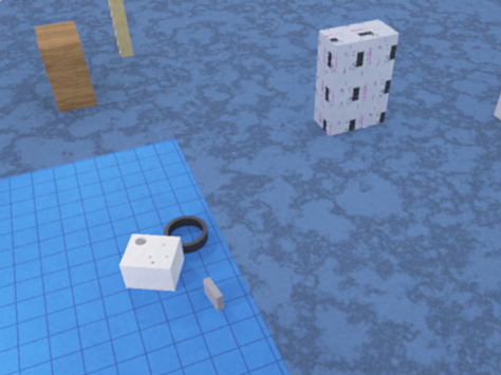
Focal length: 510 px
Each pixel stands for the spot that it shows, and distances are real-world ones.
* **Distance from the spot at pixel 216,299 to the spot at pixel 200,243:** 17.1 centimetres
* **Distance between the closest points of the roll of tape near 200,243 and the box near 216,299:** 11.2 centimetres
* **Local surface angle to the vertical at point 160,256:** 90°
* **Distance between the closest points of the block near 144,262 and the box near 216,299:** 6.1 centimetres
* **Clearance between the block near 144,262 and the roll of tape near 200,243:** 1.4 centimetres
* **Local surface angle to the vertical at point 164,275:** 0°
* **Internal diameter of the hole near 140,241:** 2.4 centimetres
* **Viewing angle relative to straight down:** 50°
